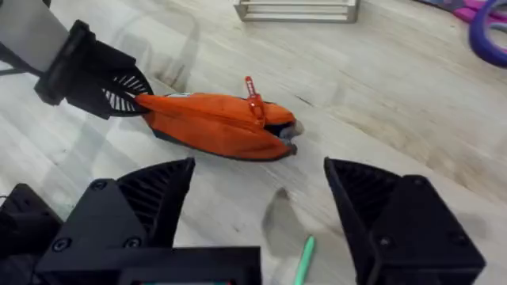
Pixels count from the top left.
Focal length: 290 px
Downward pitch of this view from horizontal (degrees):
70°
